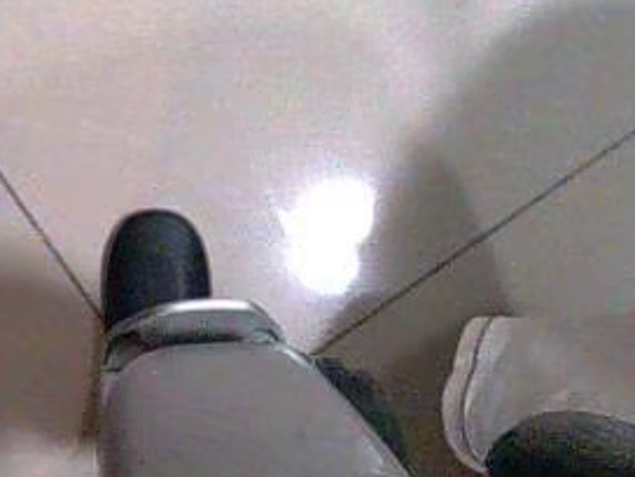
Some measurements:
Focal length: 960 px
> Can you tell how far the surface at (x=38, y=232) is from the camera in centimeters? Tell me briefly.
Looking through the camera, the surface at (x=38, y=232) is about 60 centimeters away.
> What is the distance between the camera and the surface at (x=299, y=447) in centimeters? Tell me briefly.
Relative to the camera, the surface at (x=299, y=447) sits at a depth of 18 centimeters.
> Checking: how far is the surface at (x=38, y=232) from the surface at (x=461, y=365) in centimeters? Tell me briefly.
The surface at (x=38, y=232) and the surface at (x=461, y=365) are 28 centimeters apart.
> How much distance separates the camera from the surface at (x=169, y=22) in centimeters? Tell me briefly.
The z-distance from the camera to the surface at (x=169, y=22) is 60 centimeters.
> Could you work out the distance between the surface at (x=299, y=447) and the surface at (x=311, y=237) in centimeters? Tell me briefly.
Straight-line distance, the surface at (x=299, y=447) to the surface at (x=311, y=237): 45 centimeters.
> Along the viewing direction, how far away is the surface at (x=591, y=464) in centimeters? Tell me briefly.
The depth of the surface at (x=591, y=464) is 9 centimeters.
